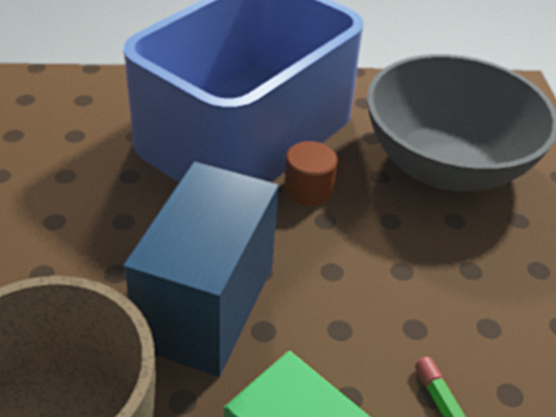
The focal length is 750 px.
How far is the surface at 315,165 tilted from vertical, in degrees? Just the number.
89
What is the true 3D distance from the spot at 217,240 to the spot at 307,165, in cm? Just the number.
10
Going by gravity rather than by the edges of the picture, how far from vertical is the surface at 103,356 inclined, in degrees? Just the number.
7
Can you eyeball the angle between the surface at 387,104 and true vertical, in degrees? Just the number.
29
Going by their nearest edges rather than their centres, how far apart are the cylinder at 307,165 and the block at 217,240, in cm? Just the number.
5
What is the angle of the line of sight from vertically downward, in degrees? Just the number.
46
